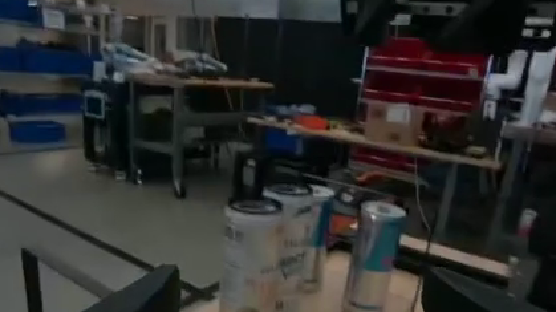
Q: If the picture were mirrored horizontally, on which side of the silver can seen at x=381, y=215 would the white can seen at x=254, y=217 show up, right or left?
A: Right.
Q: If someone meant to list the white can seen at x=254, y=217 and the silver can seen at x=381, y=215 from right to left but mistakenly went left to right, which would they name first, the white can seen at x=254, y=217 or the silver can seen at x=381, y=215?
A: The white can.
